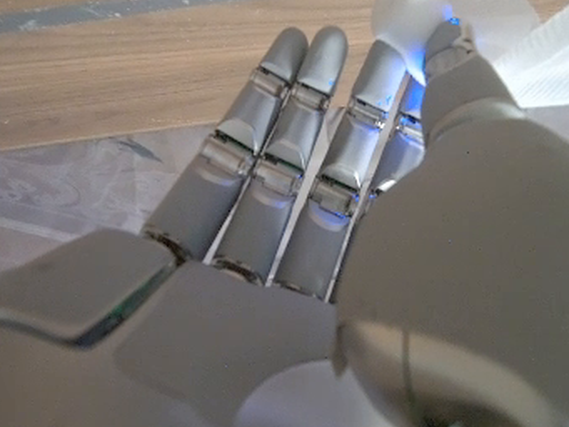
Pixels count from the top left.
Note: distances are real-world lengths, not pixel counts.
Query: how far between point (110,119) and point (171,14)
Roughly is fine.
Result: 21 centimeters
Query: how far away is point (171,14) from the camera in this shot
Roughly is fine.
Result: 25 centimeters
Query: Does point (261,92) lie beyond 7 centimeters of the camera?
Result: Yes
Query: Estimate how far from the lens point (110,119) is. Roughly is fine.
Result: 43 centimeters
